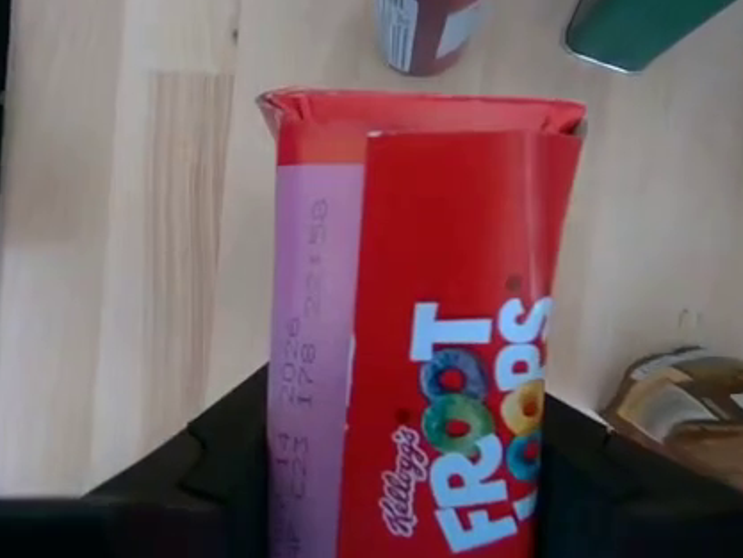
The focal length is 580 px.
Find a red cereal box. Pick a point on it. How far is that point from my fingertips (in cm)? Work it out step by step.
Where the fingertips would meet: pixel (385, 382), depth ~ 10.9 cm
Red cereal box: pixel (424, 179), depth ~ 6.4 cm
Ahead = object depth - fingertip depth = 6.4 - 10.9 = -4.5 cm
Right of the fingertips ~ 0.0 cm
Down from the fingertips ~ -3.0 cm
Straight-line distance = sqrt(ahead**2 + right**2 + down**2) = sqrt((-4.5)**2 + 0.0**2 + (-3.0)**2) = 5.4 cm
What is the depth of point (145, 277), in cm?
23.3
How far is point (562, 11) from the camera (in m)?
0.212
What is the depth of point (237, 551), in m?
0.065
